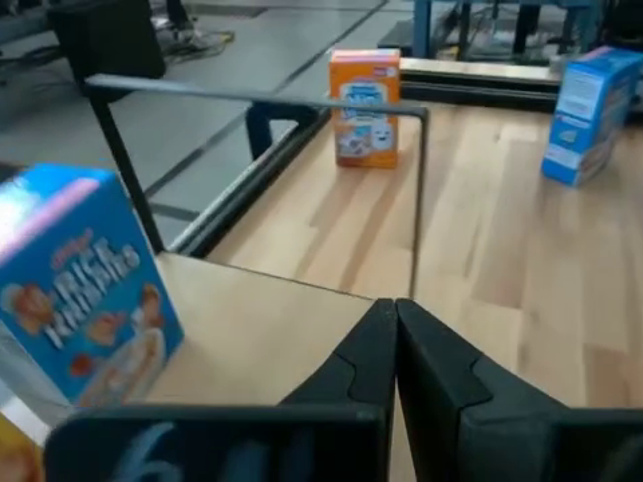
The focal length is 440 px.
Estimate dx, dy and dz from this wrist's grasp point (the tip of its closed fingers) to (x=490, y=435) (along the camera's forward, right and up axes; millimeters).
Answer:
(-59, 0, -3)

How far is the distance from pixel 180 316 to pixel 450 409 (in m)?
0.260

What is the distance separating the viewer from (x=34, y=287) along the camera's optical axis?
6.99 inches

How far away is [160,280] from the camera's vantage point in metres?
0.248

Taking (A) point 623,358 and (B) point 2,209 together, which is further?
(A) point 623,358

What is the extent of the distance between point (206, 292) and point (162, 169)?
7.069 ft

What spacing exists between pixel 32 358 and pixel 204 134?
100.51 inches

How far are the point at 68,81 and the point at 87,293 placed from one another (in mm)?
3950

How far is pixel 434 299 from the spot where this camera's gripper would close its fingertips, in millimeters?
248

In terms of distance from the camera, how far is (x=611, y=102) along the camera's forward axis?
38.8 cm

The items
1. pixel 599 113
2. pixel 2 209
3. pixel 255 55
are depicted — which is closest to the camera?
pixel 2 209

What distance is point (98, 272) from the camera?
0.206m

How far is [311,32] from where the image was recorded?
3.958 meters

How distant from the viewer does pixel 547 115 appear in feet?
1.877

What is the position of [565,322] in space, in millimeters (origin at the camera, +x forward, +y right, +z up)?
(311, 184, -61)

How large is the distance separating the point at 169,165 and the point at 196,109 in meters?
0.711

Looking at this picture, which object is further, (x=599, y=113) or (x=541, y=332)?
(x=599, y=113)

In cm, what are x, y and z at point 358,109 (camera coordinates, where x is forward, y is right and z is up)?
(20.3, 1.8, 6.2)

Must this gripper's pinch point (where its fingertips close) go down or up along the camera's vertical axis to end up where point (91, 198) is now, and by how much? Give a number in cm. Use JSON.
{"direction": "up", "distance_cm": 3.8}

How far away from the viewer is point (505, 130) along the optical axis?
1.801ft

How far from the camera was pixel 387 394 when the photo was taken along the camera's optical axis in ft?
0.198

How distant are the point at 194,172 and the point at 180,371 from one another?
209.5 cm

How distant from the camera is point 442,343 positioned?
0.253ft

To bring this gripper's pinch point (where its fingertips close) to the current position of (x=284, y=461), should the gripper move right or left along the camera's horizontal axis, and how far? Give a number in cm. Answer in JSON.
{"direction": "left", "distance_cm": 2.3}

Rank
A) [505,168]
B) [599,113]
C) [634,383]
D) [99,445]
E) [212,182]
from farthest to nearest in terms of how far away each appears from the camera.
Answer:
[212,182] > [505,168] > [599,113] > [634,383] > [99,445]

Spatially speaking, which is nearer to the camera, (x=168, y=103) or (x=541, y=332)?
(x=541, y=332)

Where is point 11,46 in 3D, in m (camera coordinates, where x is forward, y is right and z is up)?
(3.531, -2.365, 1.494)
